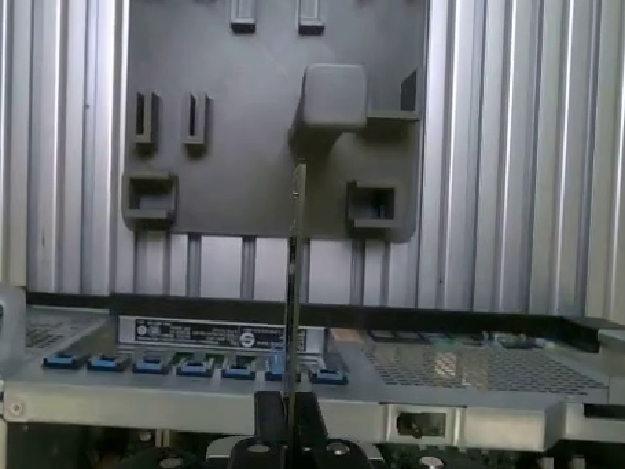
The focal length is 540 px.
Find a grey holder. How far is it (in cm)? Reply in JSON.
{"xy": [278, 36], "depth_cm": 37.5}
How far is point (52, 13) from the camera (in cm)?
38.9
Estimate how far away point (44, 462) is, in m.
0.273
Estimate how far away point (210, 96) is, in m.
0.379
